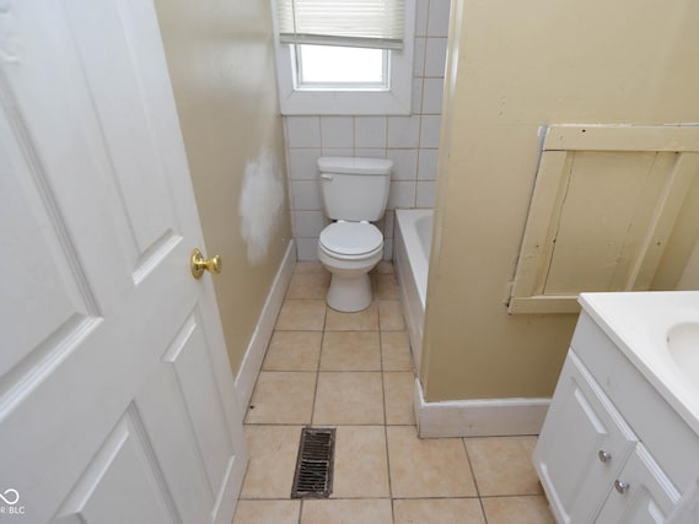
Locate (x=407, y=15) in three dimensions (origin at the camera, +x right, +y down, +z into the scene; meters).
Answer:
(0.29, -1.25, 1.97)

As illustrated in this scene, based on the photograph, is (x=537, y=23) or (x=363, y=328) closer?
(x=537, y=23)

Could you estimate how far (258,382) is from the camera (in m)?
1.74

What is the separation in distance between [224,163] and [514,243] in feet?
3.32

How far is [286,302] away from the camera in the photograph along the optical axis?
2.28 m

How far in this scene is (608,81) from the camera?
0.91 metres

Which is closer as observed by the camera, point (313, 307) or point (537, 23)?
point (537, 23)

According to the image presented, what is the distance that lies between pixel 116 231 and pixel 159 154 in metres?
0.20

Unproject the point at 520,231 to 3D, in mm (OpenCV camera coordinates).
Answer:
(488, -87, 1097)

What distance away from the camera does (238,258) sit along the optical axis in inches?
61.7

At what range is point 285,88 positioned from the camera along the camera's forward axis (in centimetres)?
214

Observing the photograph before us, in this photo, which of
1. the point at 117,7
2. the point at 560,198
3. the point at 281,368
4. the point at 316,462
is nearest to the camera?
the point at 117,7

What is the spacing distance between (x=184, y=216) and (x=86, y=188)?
1.01 feet

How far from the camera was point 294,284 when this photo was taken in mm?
2450

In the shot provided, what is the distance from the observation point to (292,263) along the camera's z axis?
260 centimetres

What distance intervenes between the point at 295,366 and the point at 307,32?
66.7 inches

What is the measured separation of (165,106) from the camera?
76cm

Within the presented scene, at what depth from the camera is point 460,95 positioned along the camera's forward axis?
0.93 m

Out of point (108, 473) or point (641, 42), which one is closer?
point (108, 473)

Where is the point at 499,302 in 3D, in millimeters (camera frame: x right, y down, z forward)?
(475, 128, 1219)

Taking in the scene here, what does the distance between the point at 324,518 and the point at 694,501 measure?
114 cm

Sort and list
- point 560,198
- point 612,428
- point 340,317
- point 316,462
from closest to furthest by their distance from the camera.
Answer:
1. point 612,428
2. point 560,198
3. point 316,462
4. point 340,317

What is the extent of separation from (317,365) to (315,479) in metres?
0.56
